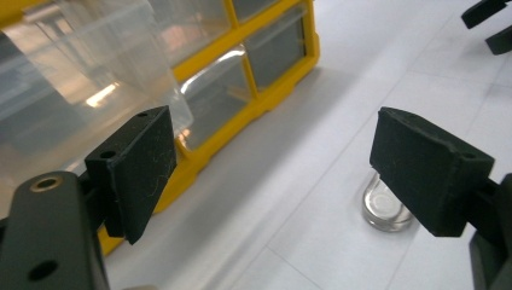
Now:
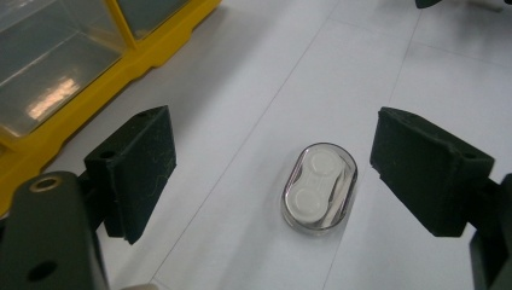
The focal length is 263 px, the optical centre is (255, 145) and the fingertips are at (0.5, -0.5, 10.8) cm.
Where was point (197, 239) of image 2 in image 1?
[297, 225]
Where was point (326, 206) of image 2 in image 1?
[399, 207]
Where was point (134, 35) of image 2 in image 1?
[257, 89]
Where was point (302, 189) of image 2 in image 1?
[380, 194]
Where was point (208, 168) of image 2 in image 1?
[305, 179]
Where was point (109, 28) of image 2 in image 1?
[241, 85]
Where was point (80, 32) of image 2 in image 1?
[222, 89]
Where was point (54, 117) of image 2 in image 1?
[208, 141]
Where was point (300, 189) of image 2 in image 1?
[378, 194]
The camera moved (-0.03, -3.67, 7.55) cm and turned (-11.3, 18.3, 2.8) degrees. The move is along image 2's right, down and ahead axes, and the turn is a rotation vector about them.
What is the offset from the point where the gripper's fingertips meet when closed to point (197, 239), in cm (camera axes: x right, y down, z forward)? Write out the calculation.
In image 1: (297, 225)
Lens distortion: small
Without the rotation = (297, 225) rotated by (11.3, -18.3, -2.8) degrees = (215, 170)
Shift in y = 170 − 239 = -69 px
Pixels from centre = 170 − 145 = 25 px
Depth = (focal length × move down − pixels from centre × move ahead) / shift = (263 × (-3.67) − 25 × 7.55) / (-69) = (-965.21 − 188.75) / (-69) = -1153.96 / (-69) = 16.7 cm
Right of the camera = (x − centre x) × depth / focal length = (197 − 255) × 16.7 / 263 = -3.7 cm
Down from the camera = (y − centre y) × depth / focal length = (239 − 145) × 16.7 / 263 = 6.0 cm
Offset = (right, down, depth) − fingertips = (-3.7, 6.0, 16.7) − (0.5, -0.5, 10.8) = (-4.2, 6.5, 5.9) cm
Between the fingers? no
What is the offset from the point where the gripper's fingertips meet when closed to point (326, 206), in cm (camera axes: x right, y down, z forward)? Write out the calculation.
In image 1: (399, 207)
Lens distortion: small
Without the rotation = (399, 207) rotated by (11.3, -18.3, -2.8) degrees = (302, 146)
Shift in y = 146 − 206 = -60 px
Pixels from centre = 146 − 145 = 1 px
Depth = (focal length × move down − pixels from centre × move ahead) / shift = (263 × (-3.67) − 1 × 7.55) / (-60) = (-965.21 − 7.55) / (-60) = -972.76 / (-60) = 16.2 cm
Right of the camera = (x − centre x) × depth / focal length = (326 − 255) × 16.2 / 263 = 4.4 cm
Down from the camera = (y − centre y) × depth / focal length = (206 − 145) × 16.2 / 263 = 3.8 cm
Offset = (right, down, depth) − fingertips = (4.4, 3.8, 16.2) − (0.5, -0.5, 10.8) = (3.9, 4.3, 5.4) cm
Between the fingers? no
